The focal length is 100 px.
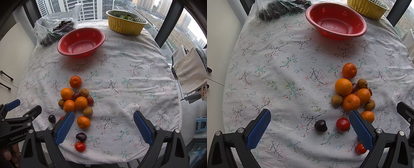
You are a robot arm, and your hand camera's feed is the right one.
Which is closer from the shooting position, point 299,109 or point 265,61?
point 299,109

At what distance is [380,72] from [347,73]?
0.136 m

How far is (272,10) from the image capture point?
0.258m

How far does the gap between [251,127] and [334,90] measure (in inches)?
7.53

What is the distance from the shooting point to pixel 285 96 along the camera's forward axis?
21.6 centimetres

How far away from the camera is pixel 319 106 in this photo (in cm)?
20.8

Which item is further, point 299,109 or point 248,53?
point 248,53

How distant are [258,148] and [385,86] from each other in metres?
0.395

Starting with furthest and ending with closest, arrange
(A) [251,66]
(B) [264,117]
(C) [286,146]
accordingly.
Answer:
(A) [251,66]
(C) [286,146]
(B) [264,117]

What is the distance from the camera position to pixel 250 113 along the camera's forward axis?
0.658 ft

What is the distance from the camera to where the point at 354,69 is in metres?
0.208

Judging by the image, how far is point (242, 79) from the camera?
226 mm

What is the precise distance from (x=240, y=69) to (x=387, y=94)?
452 millimetres

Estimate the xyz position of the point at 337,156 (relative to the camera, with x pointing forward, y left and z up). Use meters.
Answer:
(0.175, -0.066, -0.177)

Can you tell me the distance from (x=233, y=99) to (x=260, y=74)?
117 mm

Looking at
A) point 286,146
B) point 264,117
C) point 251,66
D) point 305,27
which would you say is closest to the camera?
point 264,117

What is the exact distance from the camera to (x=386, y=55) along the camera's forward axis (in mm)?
257

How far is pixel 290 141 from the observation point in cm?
18.6

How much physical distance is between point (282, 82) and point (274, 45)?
0.411ft

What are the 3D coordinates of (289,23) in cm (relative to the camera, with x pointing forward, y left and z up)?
(28.7, 7.4, 21.7)

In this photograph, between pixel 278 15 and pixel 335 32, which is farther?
pixel 278 15

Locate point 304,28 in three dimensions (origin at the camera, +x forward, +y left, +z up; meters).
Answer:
(0.278, 0.018, 0.185)

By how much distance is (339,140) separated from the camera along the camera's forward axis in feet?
0.625
